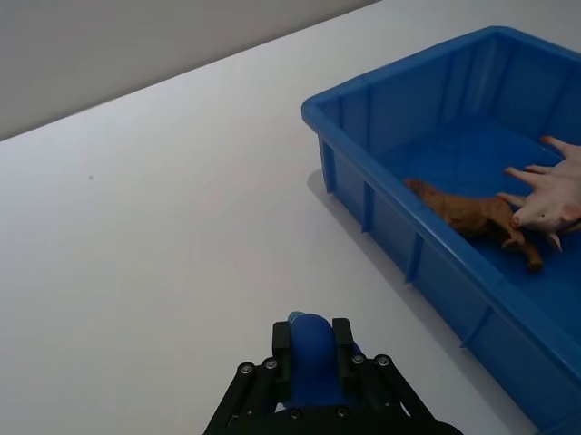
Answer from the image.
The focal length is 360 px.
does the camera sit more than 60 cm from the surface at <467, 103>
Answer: No.
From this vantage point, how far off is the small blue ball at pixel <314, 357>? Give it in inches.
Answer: 6.3 in.
